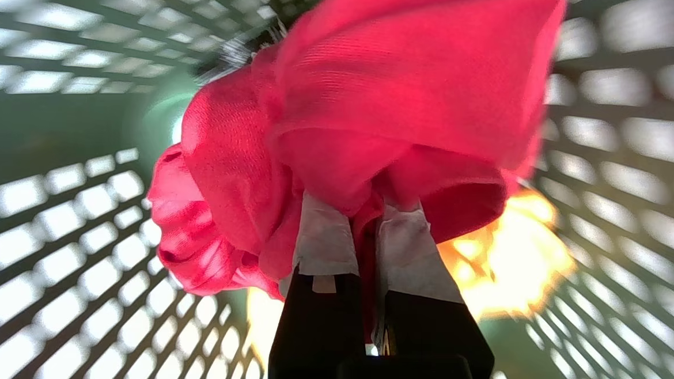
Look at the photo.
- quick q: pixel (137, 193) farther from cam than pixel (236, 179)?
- Yes
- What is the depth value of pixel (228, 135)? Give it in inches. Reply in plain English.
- Pixel (228, 135) is at a depth of 5.0 in.
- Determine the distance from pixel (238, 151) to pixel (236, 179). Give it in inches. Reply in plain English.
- distance from pixel (238, 151) to pixel (236, 179) is roughly 0.4 in
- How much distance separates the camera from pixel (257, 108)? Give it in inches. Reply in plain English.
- By my estimate, pixel (257, 108) is 5.0 in from the camera.
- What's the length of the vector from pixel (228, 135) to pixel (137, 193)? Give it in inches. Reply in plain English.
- Measured in 3D, the distance from pixel (228, 135) to pixel (137, 193) is 7.5 in.
